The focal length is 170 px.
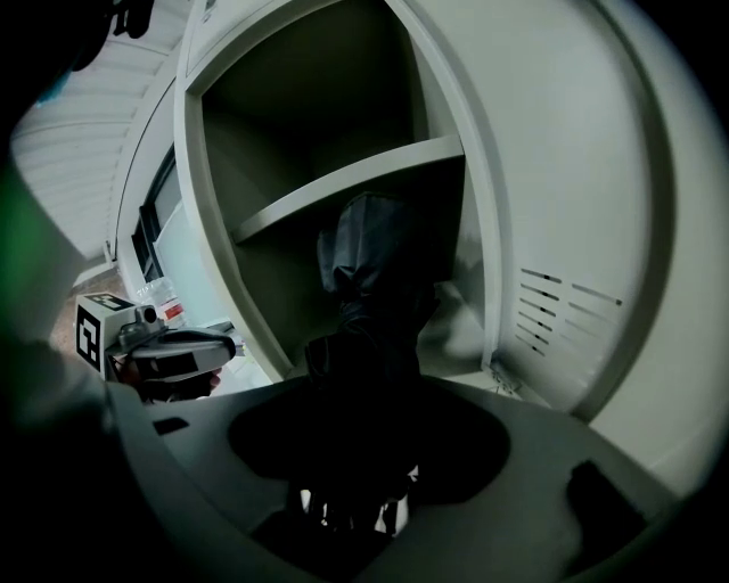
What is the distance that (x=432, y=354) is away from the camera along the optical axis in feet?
0.60

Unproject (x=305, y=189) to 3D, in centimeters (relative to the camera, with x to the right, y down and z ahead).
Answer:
(-6.2, -10.4, 15.6)

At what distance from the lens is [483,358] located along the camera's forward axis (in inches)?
5.22

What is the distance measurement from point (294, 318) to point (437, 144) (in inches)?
12.28

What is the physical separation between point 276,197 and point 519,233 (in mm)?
373

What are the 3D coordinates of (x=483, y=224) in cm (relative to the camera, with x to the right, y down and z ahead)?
(7.4, -4.2, 9.3)

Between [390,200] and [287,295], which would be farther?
[287,295]

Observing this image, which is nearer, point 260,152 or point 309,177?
point 260,152

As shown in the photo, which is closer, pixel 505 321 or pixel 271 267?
pixel 505 321

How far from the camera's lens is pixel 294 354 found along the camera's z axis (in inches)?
10.09

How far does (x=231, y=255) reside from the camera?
0.548ft

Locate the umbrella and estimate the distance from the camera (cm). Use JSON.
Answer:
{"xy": [370, 274], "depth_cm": 9.2}

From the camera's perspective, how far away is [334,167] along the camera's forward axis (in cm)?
44.4

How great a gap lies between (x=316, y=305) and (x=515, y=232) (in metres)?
0.35

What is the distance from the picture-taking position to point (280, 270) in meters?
0.28

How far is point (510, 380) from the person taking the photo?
0.364 ft

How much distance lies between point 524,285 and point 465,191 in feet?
0.37

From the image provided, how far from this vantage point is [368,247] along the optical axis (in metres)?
0.09

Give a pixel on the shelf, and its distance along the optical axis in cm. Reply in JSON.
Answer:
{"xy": [353, 182], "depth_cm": 14.6}
